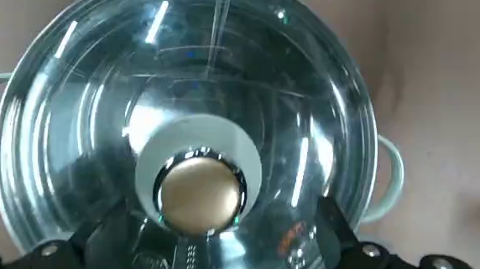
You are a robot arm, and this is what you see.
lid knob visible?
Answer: yes
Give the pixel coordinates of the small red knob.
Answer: small red knob not visible
